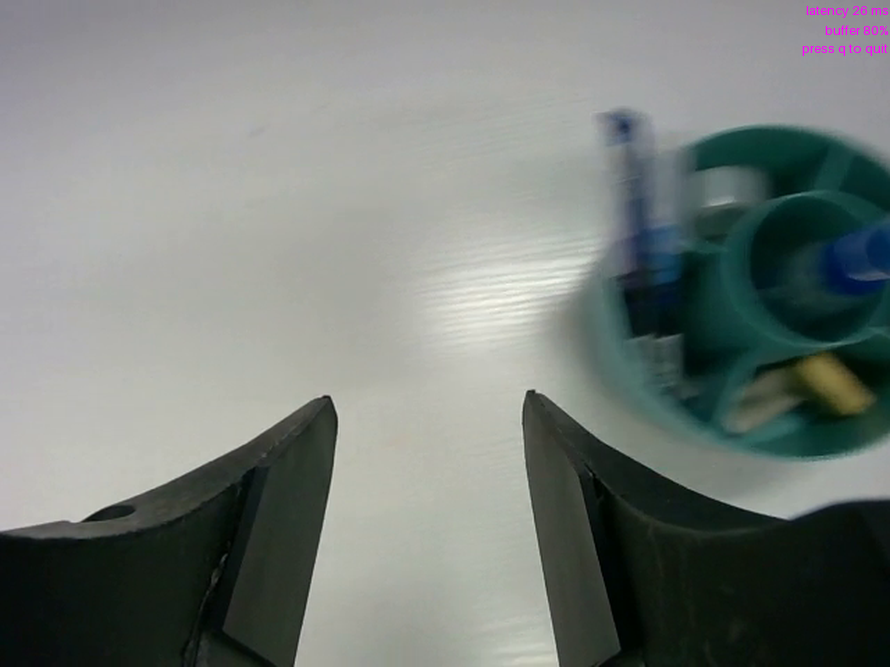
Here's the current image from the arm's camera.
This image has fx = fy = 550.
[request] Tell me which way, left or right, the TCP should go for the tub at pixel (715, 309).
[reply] Right.
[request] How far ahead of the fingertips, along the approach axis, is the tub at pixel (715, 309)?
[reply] 78 mm.
